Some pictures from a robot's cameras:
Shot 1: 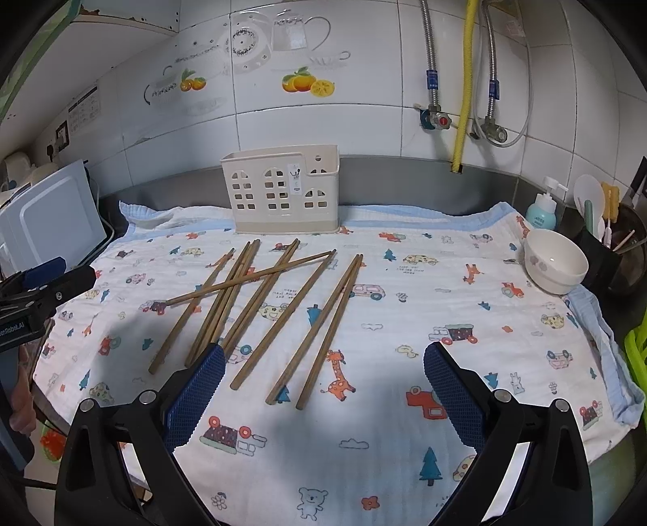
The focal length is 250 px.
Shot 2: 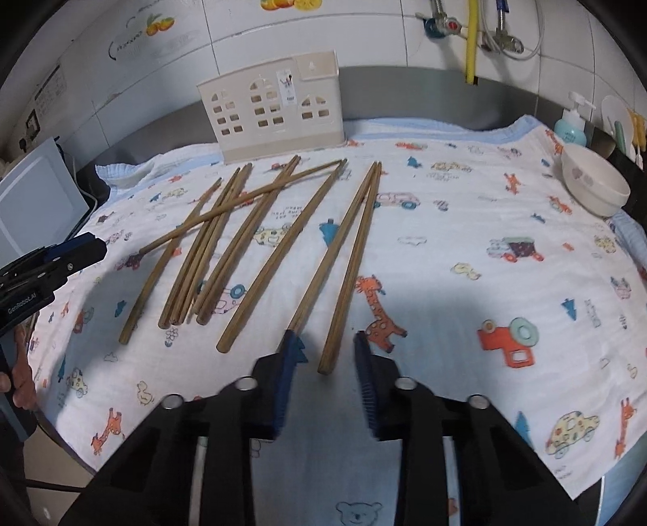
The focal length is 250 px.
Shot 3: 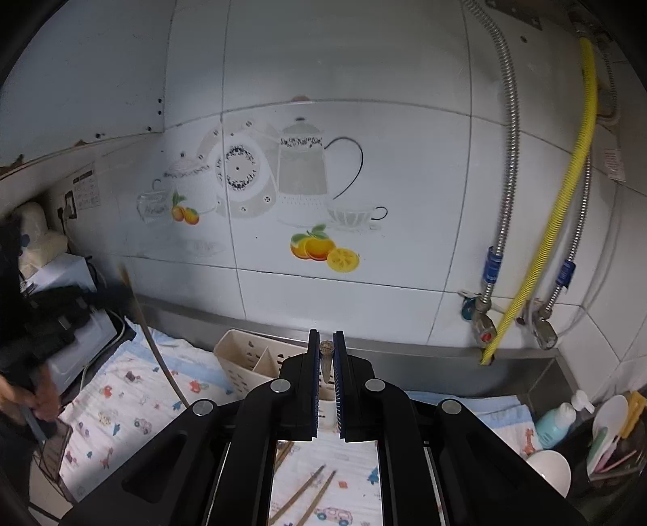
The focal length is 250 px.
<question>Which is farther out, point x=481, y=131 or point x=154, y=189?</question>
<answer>point x=154, y=189</answer>
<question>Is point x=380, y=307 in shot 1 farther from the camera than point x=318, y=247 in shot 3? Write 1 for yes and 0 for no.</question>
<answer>0</answer>
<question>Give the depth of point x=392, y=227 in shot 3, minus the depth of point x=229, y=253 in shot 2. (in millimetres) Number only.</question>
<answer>119</answer>
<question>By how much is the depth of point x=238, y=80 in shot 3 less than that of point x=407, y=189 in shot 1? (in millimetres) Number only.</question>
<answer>220</answer>
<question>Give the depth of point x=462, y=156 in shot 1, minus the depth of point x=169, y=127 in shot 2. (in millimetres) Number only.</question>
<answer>80</answer>
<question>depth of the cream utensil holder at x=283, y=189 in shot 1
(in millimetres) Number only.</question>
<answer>374</answer>
